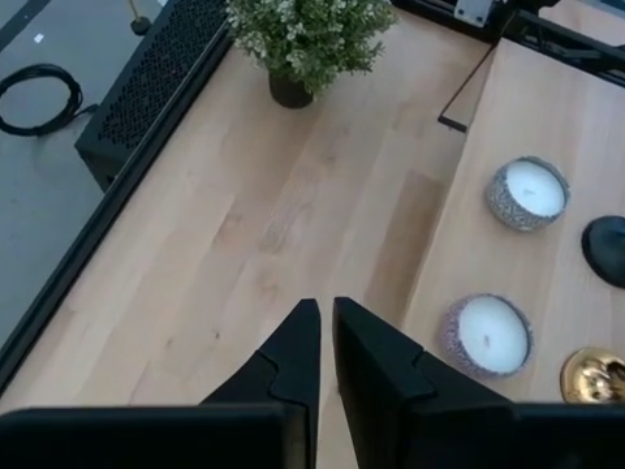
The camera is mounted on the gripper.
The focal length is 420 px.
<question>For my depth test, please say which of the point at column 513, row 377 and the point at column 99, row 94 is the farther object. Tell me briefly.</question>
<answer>The point at column 99, row 94 is the more distant one.</answer>
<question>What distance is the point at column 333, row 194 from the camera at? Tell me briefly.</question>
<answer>About 54.3 centimeters from the camera.</answer>
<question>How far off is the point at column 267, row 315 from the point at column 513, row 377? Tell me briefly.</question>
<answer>About 24.7 centimeters apart.</answer>
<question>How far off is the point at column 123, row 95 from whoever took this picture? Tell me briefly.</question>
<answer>85.7 centimeters or so.</answer>
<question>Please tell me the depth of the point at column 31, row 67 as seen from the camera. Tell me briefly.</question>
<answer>Depth: 124.4 centimeters.</answer>
